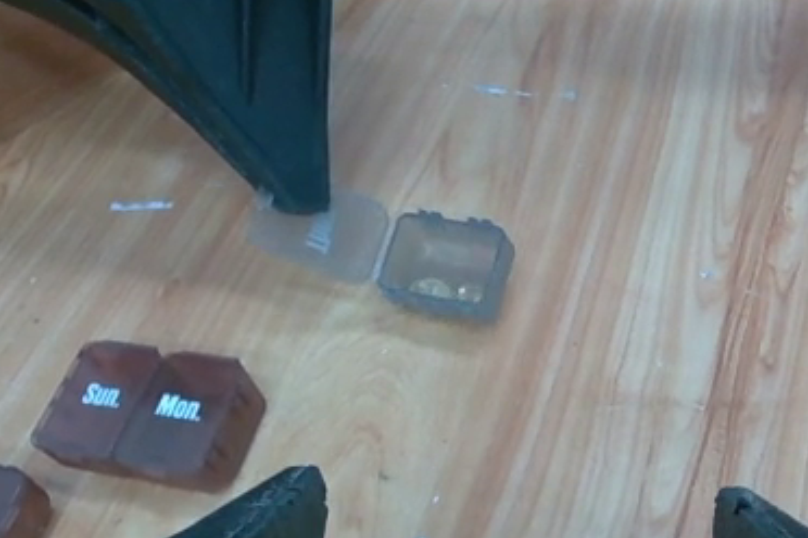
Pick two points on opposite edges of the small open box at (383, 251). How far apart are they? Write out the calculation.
True size ≈ 8.2 cm
Edges: (250, 223), (507, 278)
Apparent size = √((507 − 250)² + (278 − 223)²) = 263 px
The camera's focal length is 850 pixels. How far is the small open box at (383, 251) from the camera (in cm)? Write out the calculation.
Distance = focal length × true size ÷ apparent size = 850 × 8.2 ÷ 263 = 26.5 cm
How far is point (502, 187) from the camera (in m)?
0.308
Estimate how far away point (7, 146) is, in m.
0.356
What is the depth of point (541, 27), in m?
0.354
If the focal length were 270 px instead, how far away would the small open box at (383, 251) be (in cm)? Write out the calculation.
Distance = focal length × true size ÷ apparent size = 270 × 8.2 ÷ 263 = 8.4 cm
